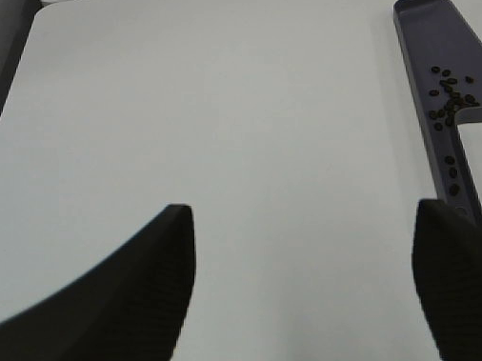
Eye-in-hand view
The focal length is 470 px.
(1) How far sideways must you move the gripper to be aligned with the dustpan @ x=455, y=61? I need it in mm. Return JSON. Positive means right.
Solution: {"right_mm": 178}
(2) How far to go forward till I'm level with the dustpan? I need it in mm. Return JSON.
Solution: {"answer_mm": 406}
